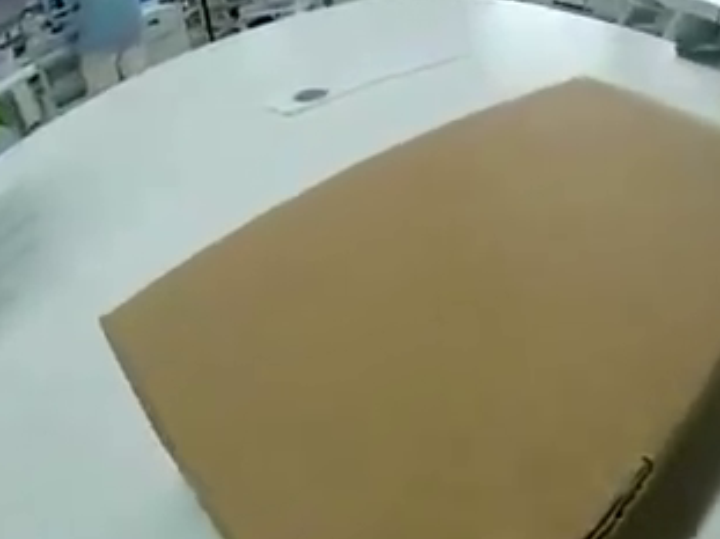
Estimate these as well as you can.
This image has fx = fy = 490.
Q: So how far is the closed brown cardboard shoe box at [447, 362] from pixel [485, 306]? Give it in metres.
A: I get 0.021 metres.
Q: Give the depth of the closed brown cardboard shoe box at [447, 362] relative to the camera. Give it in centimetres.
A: The depth is 11.4 centimetres.
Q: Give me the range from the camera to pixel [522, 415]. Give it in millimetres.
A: Approximately 101 millimetres.
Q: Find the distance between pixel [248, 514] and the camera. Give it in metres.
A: Roughly 0.093 metres.
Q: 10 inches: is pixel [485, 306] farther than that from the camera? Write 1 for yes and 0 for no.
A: 0
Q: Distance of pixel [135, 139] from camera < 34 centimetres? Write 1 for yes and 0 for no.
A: 0
